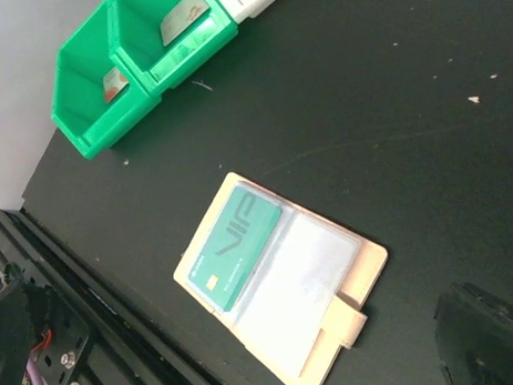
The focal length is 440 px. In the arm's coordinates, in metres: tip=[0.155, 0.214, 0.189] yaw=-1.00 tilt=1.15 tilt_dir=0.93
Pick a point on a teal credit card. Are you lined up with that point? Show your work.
Teal credit card: pixel (221, 271)
Going straight down, the gripper lands at: (462, 379)
Offset right in the picture ≈ -0.151 m
Offset up in the picture ≈ 0.085 m
Picture right, in the arm's axes = (cos(yaw), sin(yaw)) = (cos(-1.00), sin(-1.00)) = (0.540, -0.841)
Picture up, in the arm's axes = (-sin(yaw), cos(yaw)) = (0.841, 0.540)
Move = offset right × picture right + offset up × picture up = -0.151 × (0.540, -0.841) + 0.085 × (0.841, 0.540) = (-0.010, 0.173) m
New position = tip + move = (0.155, 0.214) + (-0.010, 0.173) = (0.145, 0.387) m
Length of the move = √((-0.010)² + 0.173²) = 0.173 m
Lined up (within 0.02 m)? 0.173 ≥ 0.02, so no
